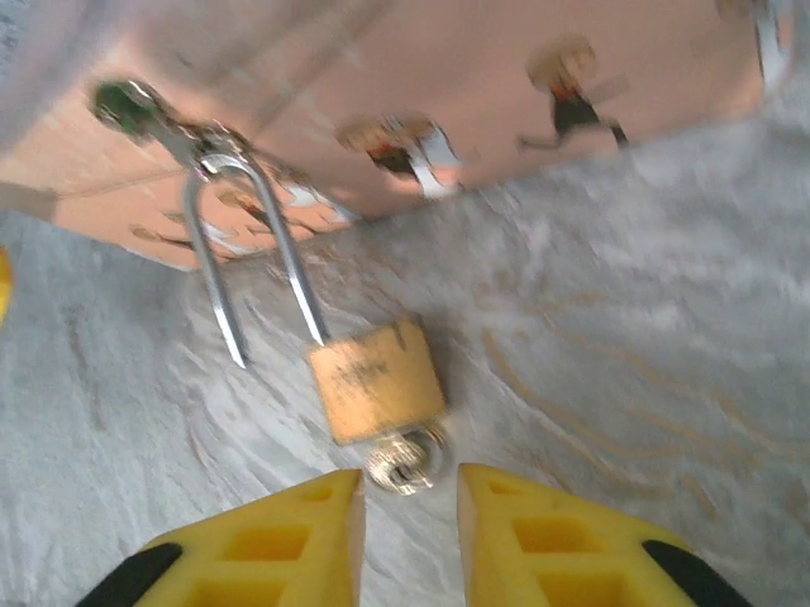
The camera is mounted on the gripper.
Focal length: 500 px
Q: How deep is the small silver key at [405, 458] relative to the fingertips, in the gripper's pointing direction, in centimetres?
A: I'd say 2.9 centimetres.
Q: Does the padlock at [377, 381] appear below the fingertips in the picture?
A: No.
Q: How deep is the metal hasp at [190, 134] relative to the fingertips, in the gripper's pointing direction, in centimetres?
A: I'd say 5.4 centimetres.
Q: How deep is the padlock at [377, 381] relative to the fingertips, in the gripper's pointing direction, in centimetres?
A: I'd say 2.9 centimetres.
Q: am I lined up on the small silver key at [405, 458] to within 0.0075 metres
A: No
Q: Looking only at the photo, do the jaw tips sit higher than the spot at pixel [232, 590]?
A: Yes.
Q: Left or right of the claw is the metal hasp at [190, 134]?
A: I'm going with left.
